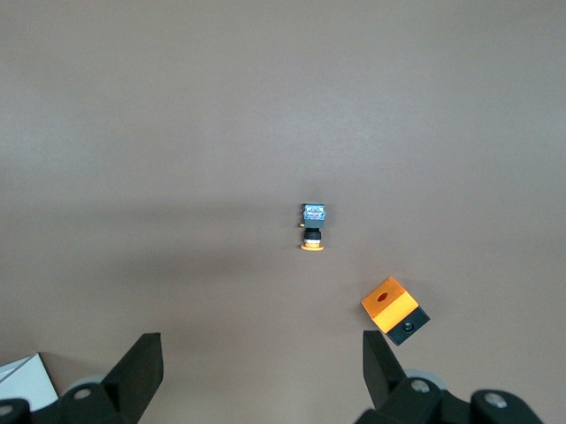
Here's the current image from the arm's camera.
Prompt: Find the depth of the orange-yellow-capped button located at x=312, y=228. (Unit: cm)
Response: 57.4

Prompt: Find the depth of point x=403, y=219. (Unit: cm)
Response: 59.5

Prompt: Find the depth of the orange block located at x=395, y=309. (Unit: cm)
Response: 54.2

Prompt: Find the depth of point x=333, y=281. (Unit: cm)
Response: 60.9

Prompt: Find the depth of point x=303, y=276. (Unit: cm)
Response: 60.6

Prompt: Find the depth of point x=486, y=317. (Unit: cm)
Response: 62.7

